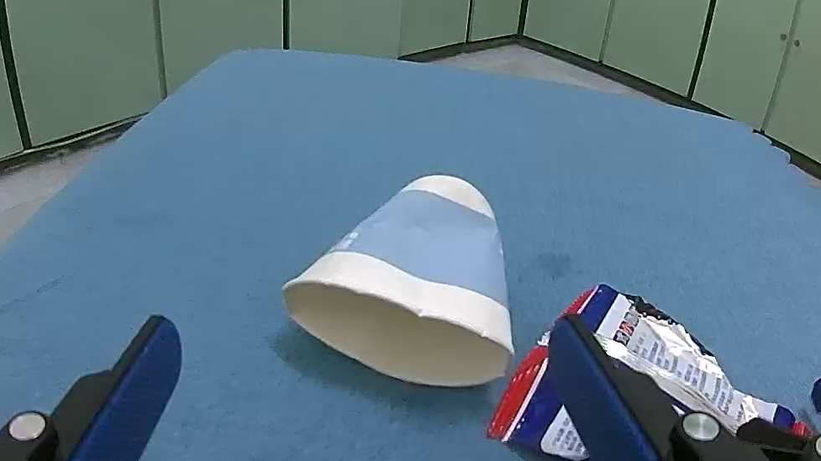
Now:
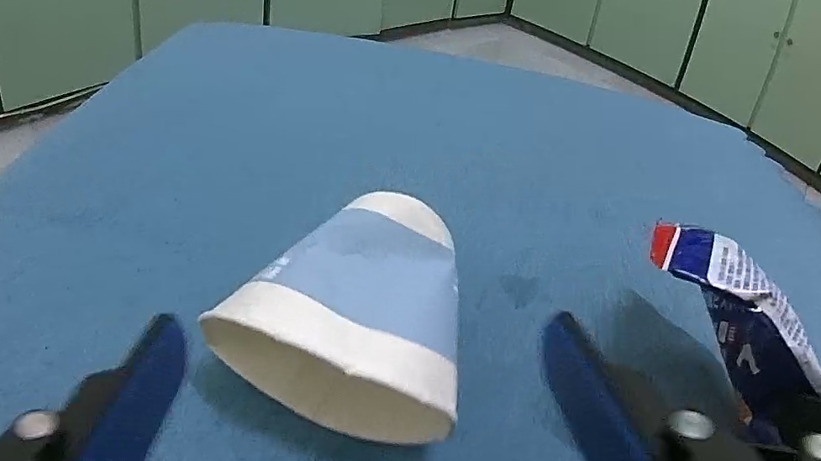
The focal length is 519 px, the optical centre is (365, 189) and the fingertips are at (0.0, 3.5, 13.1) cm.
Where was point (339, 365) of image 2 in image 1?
[413, 309]
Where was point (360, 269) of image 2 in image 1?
[422, 238]
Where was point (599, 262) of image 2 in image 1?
[624, 245]
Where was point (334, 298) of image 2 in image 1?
[403, 260]
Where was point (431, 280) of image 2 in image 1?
[481, 243]
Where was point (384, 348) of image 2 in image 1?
[449, 295]
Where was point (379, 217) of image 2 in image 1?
[433, 195]
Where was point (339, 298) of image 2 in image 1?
[407, 260]
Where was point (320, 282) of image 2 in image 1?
[389, 249]
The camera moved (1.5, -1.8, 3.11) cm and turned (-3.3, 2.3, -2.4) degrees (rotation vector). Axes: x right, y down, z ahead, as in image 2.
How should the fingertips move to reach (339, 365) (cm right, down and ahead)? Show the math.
Same point in image 1: (413, 309)
Lens distortion: small
Without the rotation = (413, 309) rotated by (3.3, -2.3, 2.4) degrees = (387, 279)
Shift in y = 279 - 365 = -86 px
Pixels from centre = 279 - 189 = 90 px
Depth = (focal length * move down - pixels from centre * move ahead) / shift = (519 * (-1.8) - 90 * 3.11) / (-86) = (-934.2 - 279.9) / (-86) = -1214.1 / (-86) = 14.1 cm
Right of the camera ~ -0.7 cm
Down from the camera ~ 5.0 cm
Offset = (right, down, depth) - fingertips = (-0.7, 5.0, 14.1) - (0.0, 3.5, 13.1) = (-0.7, 1.5, 1.0) cm
Would closing now pinch that exact spot? maybe
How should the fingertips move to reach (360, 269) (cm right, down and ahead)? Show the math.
Same point in image 1: (422, 238)
Lens distortion: small
Without the rotation = (422, 238) rotated by (3.3, -2.3, 2.4) degrees = (399, 210)
Shift in y = 210 - 269 = -59 px
Pixels from centre = 210 - 189 = 21 px
Depth = (focal length * move down - pixels from centre * move ahead) / shift = (519 * (-1.8) - 21 * 3.11) / (-59) = (-934.2 - 65.31) / (-59) = -999.51 / (-59) = 16.9 cm
Right of the camera = (x - centre x) * depth / focal length = (360 - 365) * 16.9 / 519 = -0.2 cm
Down from the camera = (y - centre y) * depth / focal length = (269 - 189) * 16.9 / 519 = 2.6 cm
Offset = (right, down, depth) - fingertips = (-0.2, 2.6, 16.9) - (0.0, 3.5, 13.1) = (-0.2, -0.9, 3.8) cm
Would closing now pinch that exact spot? no
